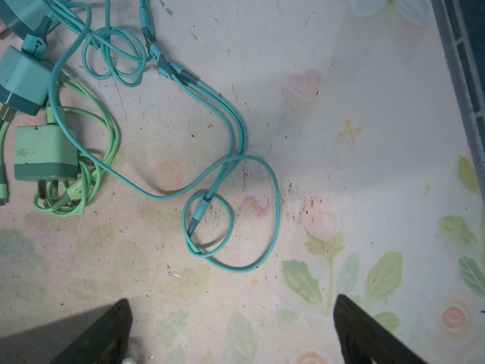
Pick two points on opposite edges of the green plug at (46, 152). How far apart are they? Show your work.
True size ≈ 4.6 cm
Endpoints: (46, 124), (46, 180)
Size in the image = 180 − 124 = 56 px
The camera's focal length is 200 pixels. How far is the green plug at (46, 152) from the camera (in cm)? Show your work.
Distance = focal length × true size ÷ size in the image = 200 × 4.6 ÷ 56 = 16.4 cm
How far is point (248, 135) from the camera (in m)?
0.21
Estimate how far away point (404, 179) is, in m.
0.21
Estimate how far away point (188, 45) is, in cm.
21.7
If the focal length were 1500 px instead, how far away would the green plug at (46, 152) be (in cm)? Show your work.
Distance = focal length × true size ÷ size in the image = 1500 × 4.6 ÷ 56 = 123.2 cm
